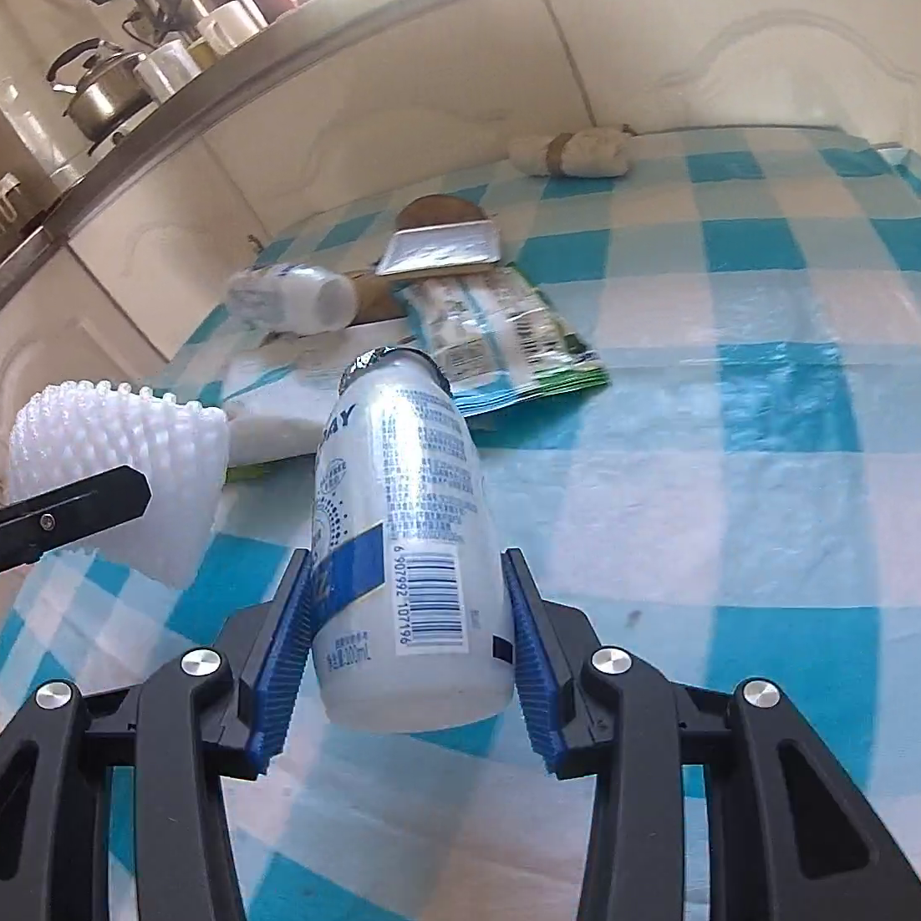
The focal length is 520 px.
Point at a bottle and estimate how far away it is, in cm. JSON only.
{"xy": [412, 614], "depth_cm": 8.4}
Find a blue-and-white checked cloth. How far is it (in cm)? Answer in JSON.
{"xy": [811, 482], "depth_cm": 13.1}
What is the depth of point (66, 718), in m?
0.056
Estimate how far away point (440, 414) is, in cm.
11.9
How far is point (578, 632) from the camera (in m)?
0.085
